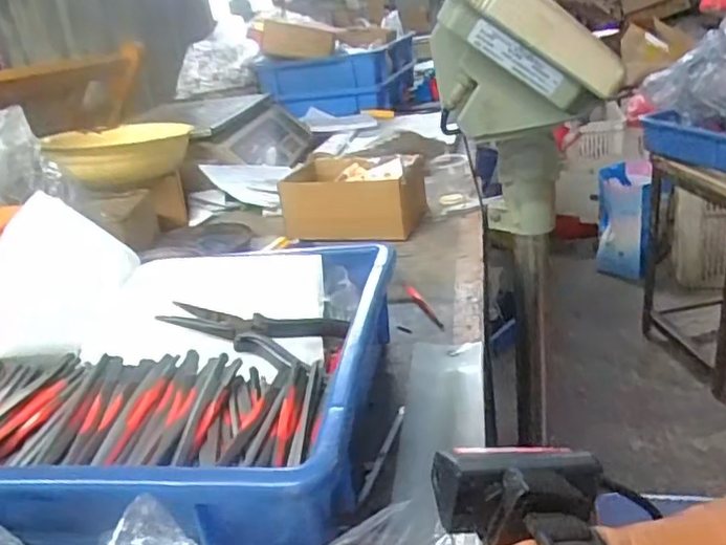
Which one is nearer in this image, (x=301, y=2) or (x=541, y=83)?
(x=541, y=83)

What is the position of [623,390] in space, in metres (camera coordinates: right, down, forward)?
(0.574, 0.259, 1.447)

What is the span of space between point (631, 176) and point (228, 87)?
49.78 inches

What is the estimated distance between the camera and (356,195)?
0.710 m

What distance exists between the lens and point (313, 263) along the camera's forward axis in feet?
1.702

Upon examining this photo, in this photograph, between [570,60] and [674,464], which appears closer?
[570,60]

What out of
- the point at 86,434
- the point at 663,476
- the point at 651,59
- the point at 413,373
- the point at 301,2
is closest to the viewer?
the point at 86,434

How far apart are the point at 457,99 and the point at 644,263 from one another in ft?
5.047

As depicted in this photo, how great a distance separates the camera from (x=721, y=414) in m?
1.321

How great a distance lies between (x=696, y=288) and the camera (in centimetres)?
178.5

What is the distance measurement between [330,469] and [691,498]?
919 millimetres

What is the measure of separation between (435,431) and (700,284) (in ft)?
5.292

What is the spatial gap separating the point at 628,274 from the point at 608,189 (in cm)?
25.7

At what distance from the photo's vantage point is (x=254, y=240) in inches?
31.57

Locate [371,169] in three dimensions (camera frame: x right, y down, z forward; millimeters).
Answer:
(10, -125, 795)

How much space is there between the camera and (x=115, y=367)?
0.410 metres

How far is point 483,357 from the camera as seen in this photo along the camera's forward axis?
490mm

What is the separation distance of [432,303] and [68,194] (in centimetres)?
40.4

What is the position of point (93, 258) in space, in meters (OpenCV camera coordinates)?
(-0.206, -0.011, 0.505)

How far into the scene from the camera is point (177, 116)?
1267 millimetres

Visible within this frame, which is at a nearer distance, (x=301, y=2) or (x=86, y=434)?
(x=86, y=434)

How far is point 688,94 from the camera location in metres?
1.423

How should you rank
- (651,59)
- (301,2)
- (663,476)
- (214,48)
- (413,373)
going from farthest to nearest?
(651,59)
(301,2)
(214,48)
(663,476)
(413,373)
